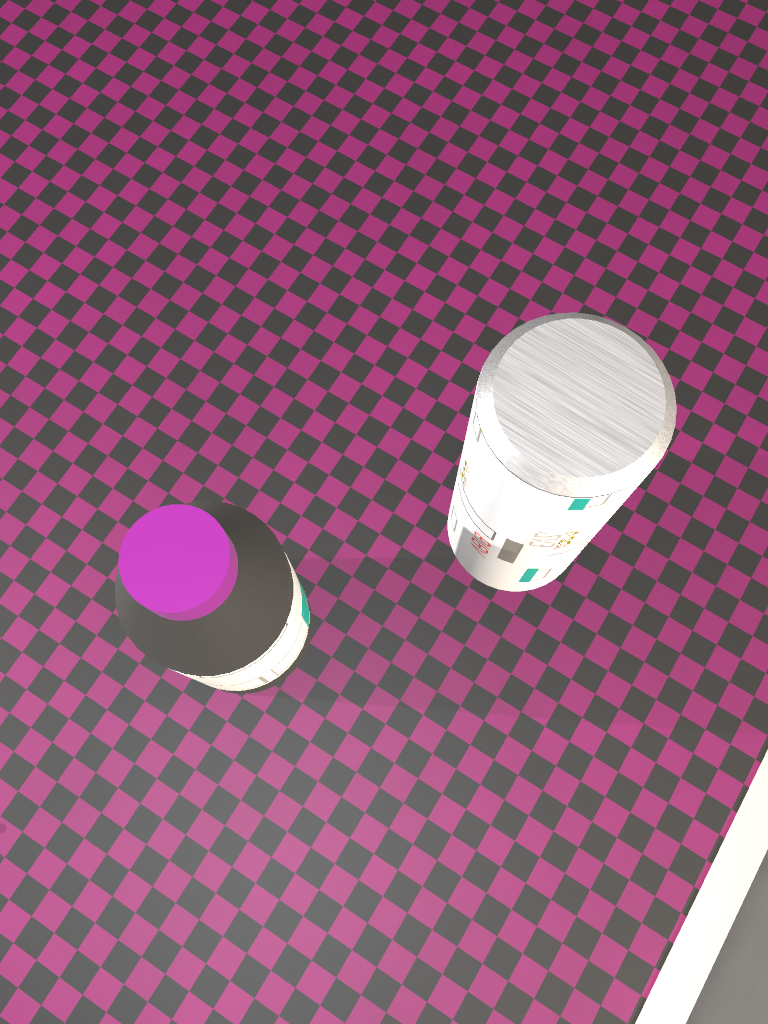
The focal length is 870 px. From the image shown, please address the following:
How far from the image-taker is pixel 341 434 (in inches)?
14.48

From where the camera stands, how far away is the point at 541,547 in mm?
274

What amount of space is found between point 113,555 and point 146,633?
0.357 feet

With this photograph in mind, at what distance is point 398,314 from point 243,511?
15.0cm

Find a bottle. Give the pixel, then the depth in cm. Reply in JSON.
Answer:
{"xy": [212, 596], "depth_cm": 23.1}

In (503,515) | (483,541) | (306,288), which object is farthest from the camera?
(306,288)

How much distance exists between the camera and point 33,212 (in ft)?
1.313

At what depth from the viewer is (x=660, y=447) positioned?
225 millimetres

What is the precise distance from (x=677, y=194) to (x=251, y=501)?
0.240m

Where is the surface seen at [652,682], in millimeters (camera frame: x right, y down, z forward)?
(104, 66, 338)

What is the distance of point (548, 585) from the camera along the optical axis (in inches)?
13.73

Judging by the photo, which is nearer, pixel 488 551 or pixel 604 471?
pixel 604 471

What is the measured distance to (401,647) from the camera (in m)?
0.342

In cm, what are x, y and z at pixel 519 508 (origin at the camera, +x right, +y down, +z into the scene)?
(3.8, -0.1, 24.5)

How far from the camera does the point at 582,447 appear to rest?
8.77 inches

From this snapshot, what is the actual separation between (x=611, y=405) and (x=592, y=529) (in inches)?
2.00

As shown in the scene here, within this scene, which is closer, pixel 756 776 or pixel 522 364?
pixel 522 364

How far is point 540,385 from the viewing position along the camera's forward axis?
8.97 inches
